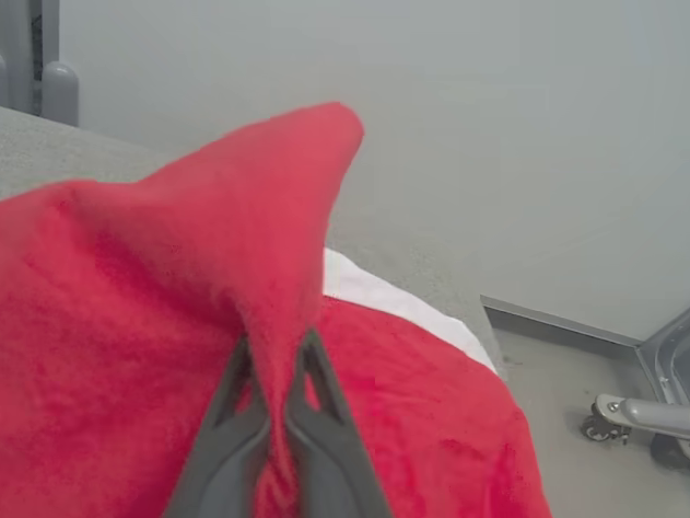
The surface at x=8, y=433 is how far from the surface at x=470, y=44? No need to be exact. 58 cm
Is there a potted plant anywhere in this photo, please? No, there is no potted plant in view.
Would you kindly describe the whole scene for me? A gripper with two dark fingers is pinching and lifting a bright red piece of fabric above a grey surface, with more red fabric and a white edge visible beside it. A plain pale grey panel stands behind the surface. At the lower right, part of a grey base with a caster wheel rests on a grey floor.
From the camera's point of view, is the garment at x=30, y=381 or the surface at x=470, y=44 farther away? the surface at x=470, y=44
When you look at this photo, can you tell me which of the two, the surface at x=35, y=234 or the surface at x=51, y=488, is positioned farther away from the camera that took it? the surface at x=35, y=234
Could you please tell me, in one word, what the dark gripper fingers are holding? Fabric
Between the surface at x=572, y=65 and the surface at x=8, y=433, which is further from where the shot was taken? the surface at x=572, y=65
